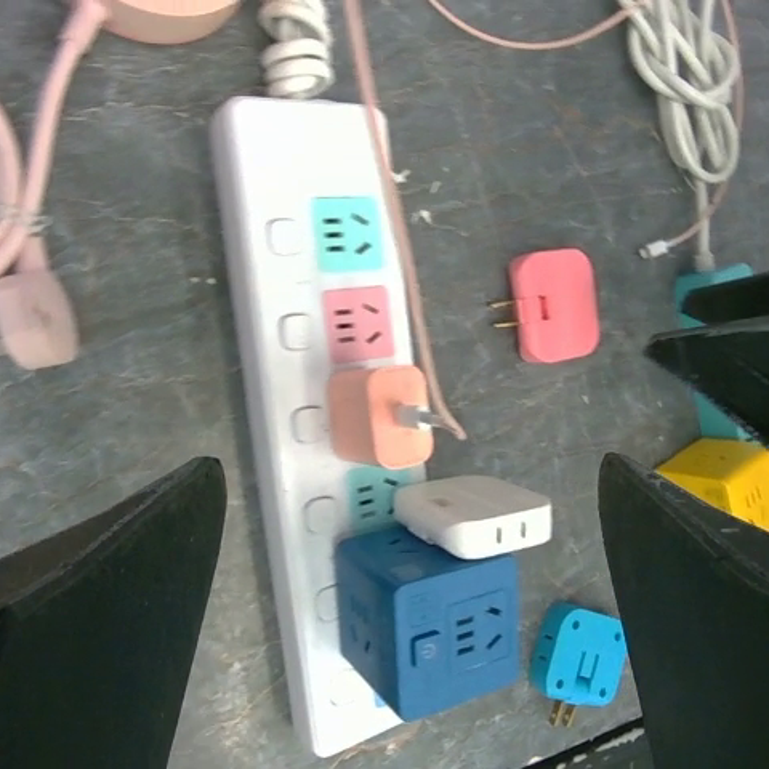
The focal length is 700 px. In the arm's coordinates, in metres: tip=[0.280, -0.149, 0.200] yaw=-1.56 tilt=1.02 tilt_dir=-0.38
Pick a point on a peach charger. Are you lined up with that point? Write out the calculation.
Peach charger: at (377, 414)
Where the gripper would land if lowered straight down: (187, 436)
Gap right in the picture ≈ 0.058 m
Gap up in the picture ≈ 0.010 m
Picture right, in the arm's axes = (cos(yaw), sin(yaw)) = (cos(-1.56), sin(-1.56)) = (0.011, -1.000)
Picture up, in the arm's axes = (-sin(yaw), cos(yaw)) = (1.000, 0.011)
Move = gap right * picture right + gap up * picture up = 0.058 * (0.011, -1.000) + 0.010 * (1.000, 0.011) = (0.011, -0.058) m
Target = tip + move = (0.280, -0.149) + (0.011, -0.058) = (0.291, -0.207) m
Length of the move = sqrt(0.011^2 + (-0.058)^2) = 0.059 m
Lined up (within 0.02 m)? 0.059 >= 0.02, so no
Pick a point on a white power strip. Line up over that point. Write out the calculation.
White power strip: at (258, 321)
Where the gripper would land if lowered straight down: (187, 436)
Gap right in the picture ≈ 0.023 m
Gap up in the picture ≈ 0.050 m
Picture right, in the arm's axes = (cos(yaw), sin(yaw)) = (cos(-1.56), sin(-1.56)) = (0.011, -1.000)
Picture up, in the arm's axes = (-sin(yaw), cos(yaw)) = (1.000, 0.011)
Move = gap right * picture right + gap up * picture up = 0.023 * (0.011, -1.000) + 0.050 * (1.000, 0.011) = (0.050, -0.022) m
Target = tip + move = (0.280, -0.149) + (0.050, -0.022) = (0.330, -0.171) m
Length of the move = sqrt(0.050^2 + (-0.022)^2) = 0.055 m
Lined up before the move (within 0.02 m)? 0.055 >= 0.02, so no
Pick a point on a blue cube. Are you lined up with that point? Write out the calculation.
Blue cube: at (428, 627)
Where the gripper would land if lowered straight down: (187, 436)
Gap right in the picture ≈ 0.072 m
Gap up in the picture ≈ -0.074 m
Picture right, in the arm's axes = (cos(yaw), sin(yaw)) = (cos(-1.56), sin(-1.56)) = (0.011, -1.000)
Picture up, in the arm's axes = (-sin(yaw), cos(yaw)) = (1.000, 0.011)
Move = gap right * picture right + gap up * picture up = 0.072 * (0.011, -1.000) + (-0.074) * (1.000, 0.011) = (-0.073, -0.073) m
Target = tip + move = (0.280, -0.149) + (-0.073, -0.073) = (0.207, -0.222) m
Length of the move = sqrt((-0.073)^2 + (-0.073)^2) = 0.103 m
Lined up (within 0.02 m)? 0.103 >= 0.02, so no
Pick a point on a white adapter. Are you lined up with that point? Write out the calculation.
White adapter: at (473, 516)
Where the gripper would land if lowered straight down: (187, 436)
Gap right in the picture ≈ 0.095 m
Gap up in the picture ≈ -0.033 m
Picture right, in the arm's axes = (cos(yaw), sin(yaw)) = (cos(-1.56), sin(-1.56)) = (0.011, -1.000)
Picture up, in the arm's axes = (-sin(yaw), cos(yaw)) = (1.000, 0.011)
Move = gap right * picture right + gap up * picture up = 0.095 * (0.011, -1.000) + (-0.033) * (1.000, 0.011) = (-0.032, -0.095) m
Target = tip + move = (0.280, -0.149) + (-0.032, -0.095) = (0.248, -0.244) m
Length of the move = sqrt((-0.032)^2 + (-0.095)^2) = 0.100 m
Lined up (within 0.02 m)? 0.100 >= 0.02, so no
